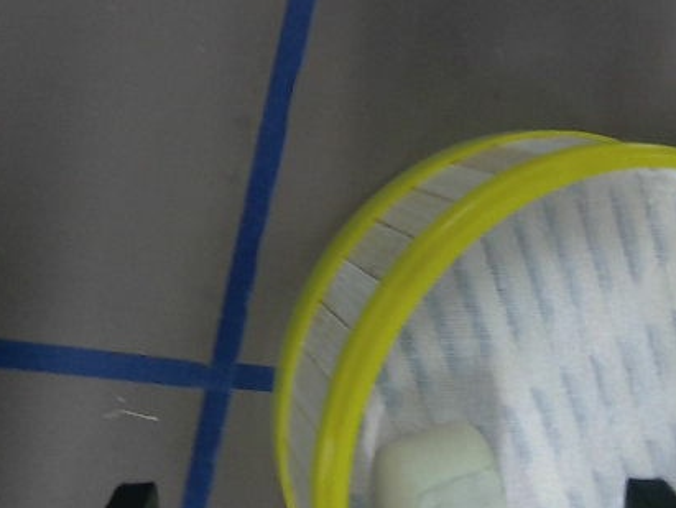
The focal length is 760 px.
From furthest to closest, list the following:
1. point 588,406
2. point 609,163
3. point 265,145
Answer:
point 588,406 > point 265,145 > point 609,163

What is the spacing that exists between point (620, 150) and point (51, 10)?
0.189 m

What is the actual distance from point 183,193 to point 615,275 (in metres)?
0.167

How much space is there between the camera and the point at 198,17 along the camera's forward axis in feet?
0.824

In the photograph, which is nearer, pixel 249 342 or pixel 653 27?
pixel 249 342

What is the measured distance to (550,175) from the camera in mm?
238

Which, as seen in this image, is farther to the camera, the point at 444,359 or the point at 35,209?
the point at 444,359

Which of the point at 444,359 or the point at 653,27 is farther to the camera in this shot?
the point at 653,27

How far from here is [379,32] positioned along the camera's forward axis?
27.2 centimetres

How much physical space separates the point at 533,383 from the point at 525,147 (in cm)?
9.1

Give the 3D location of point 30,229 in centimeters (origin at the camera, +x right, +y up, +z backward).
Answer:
(-10.1, 0.8, -24.9)

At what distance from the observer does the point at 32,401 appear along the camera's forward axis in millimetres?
263

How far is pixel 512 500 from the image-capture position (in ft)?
0.994

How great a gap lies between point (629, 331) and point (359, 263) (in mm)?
120

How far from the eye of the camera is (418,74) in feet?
0.922

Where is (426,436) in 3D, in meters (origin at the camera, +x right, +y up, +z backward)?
(0.031, -0.065, -0.273)

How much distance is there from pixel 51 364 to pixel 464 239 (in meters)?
0.146

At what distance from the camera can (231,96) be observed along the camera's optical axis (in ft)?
0.855

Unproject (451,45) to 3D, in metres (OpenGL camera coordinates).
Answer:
(0.043, 0.078, -0.282)

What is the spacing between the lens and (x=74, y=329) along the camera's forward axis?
26.2 cm

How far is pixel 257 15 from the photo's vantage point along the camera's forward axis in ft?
0.844

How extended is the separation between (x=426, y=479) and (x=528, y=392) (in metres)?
0.059

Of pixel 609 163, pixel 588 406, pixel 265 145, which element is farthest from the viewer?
pixel 588 406
